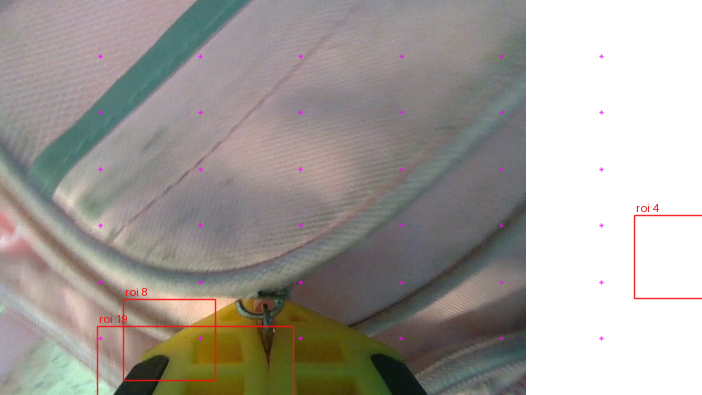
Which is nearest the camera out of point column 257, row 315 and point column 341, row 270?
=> point column 257, row 315
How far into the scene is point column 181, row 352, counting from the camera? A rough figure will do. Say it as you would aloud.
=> six centimetres
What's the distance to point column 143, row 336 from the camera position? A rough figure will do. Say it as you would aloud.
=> twelve centimetres
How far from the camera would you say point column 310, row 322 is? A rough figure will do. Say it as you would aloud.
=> eight centimetres
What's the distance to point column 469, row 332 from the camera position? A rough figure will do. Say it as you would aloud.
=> eleven centimetres
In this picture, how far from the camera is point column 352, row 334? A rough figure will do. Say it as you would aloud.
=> seven centimetres
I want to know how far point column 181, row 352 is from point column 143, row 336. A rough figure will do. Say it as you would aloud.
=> six centimetres
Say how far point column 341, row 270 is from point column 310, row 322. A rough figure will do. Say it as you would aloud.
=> three centimetres
